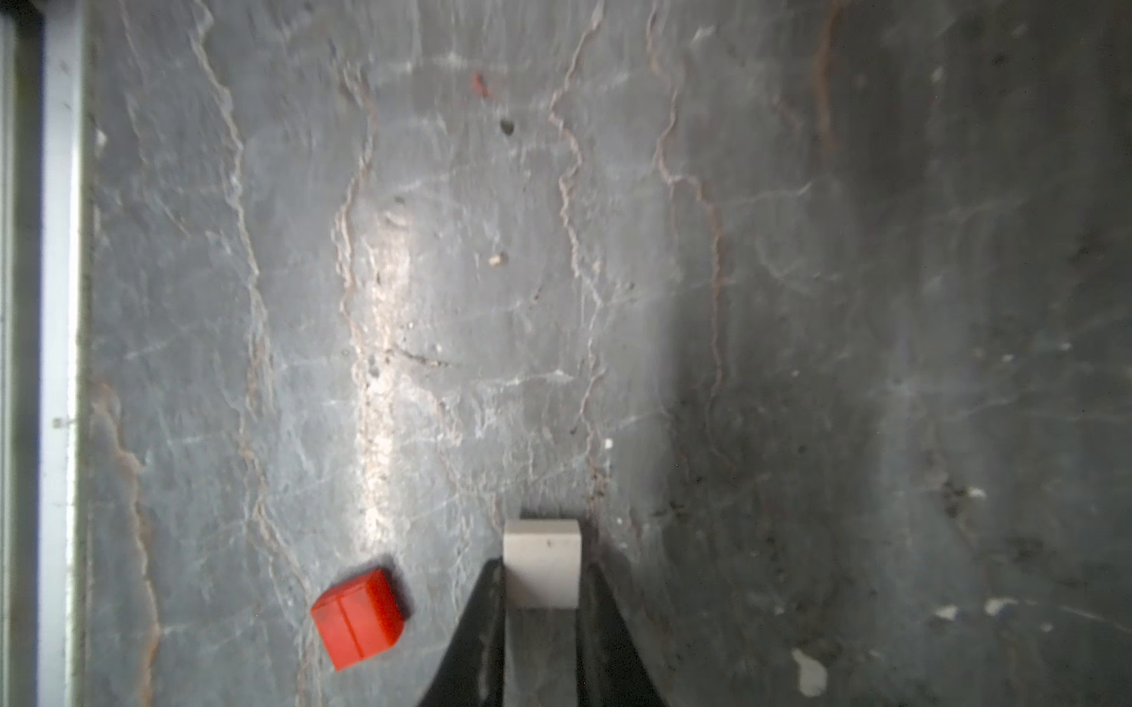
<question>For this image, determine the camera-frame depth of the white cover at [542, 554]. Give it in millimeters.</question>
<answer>~91 millimeters</answer>
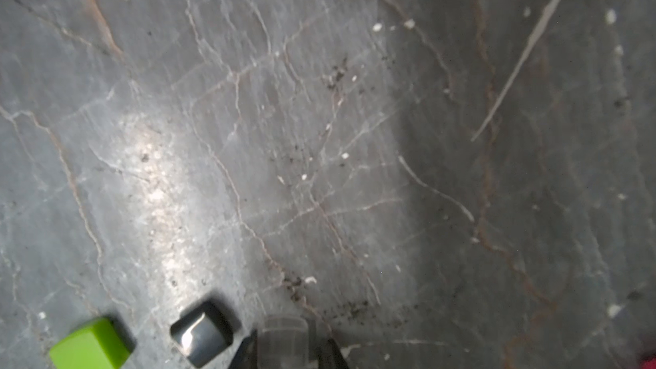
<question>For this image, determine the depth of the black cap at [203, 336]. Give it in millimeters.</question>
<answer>~91 millimeters</answer>
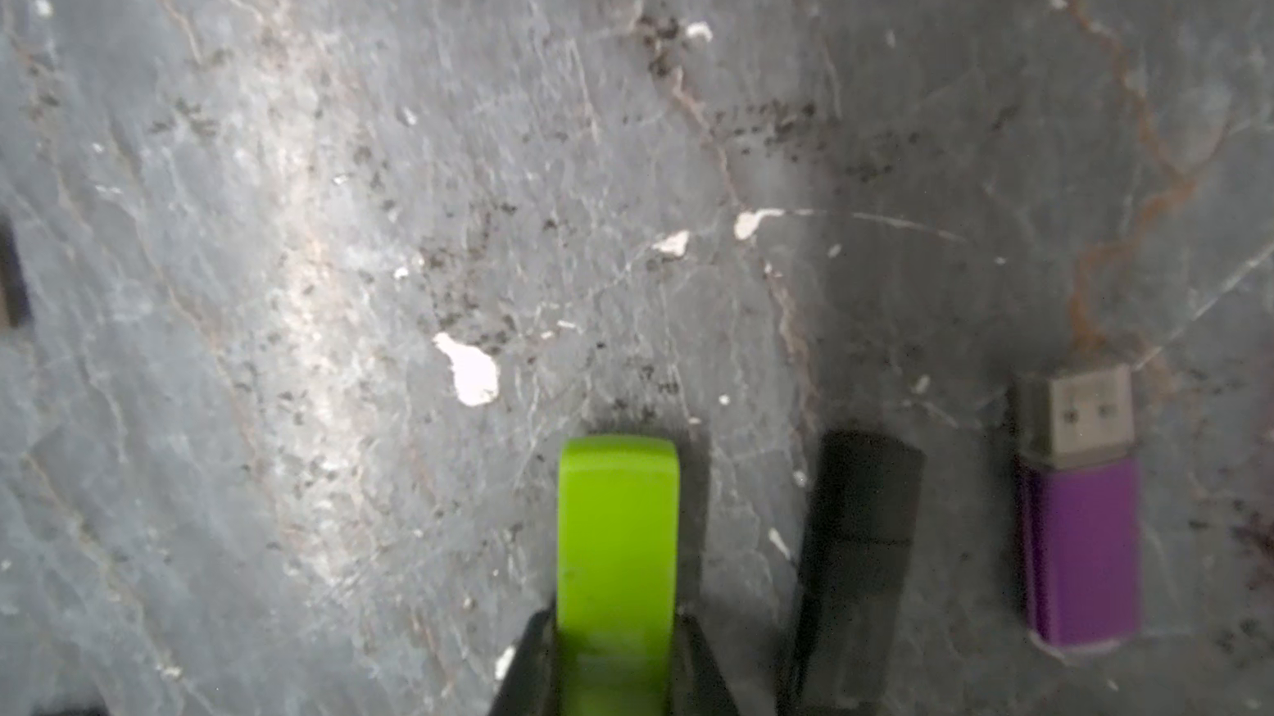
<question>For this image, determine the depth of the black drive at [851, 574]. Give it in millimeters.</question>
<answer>~91 millimeters</answer>
